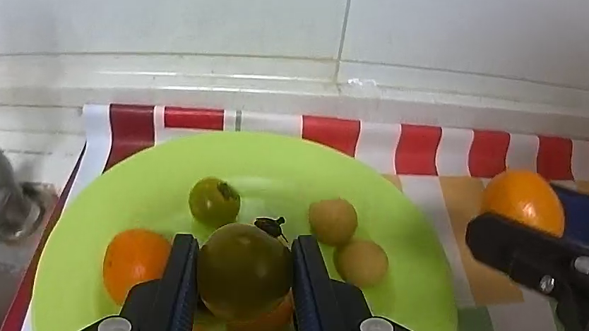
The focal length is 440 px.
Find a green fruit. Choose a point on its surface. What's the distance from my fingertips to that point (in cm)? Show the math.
Where the fingertips would meet: pixel (243, 250), depth ≈ 13.1 cm
Green fruit: pixel (243, 264), depth ≈ 10.9 cm
Forward = object depth - fingertip depth = 10.9 - 13.1 = -2.2 cm
Right of the fingertips ≈ 0.0 cm
Down from the fingertips ≈ -0.2 cm
Straight-line distance = sqrt(forward^2 + right^2 + down^2) = sqrt((-2.2)^2 + 0.0^2 + (-0.2)^2) = 2.2 cm
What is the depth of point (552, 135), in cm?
31.0
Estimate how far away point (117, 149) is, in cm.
30.4
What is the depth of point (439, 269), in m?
0.214
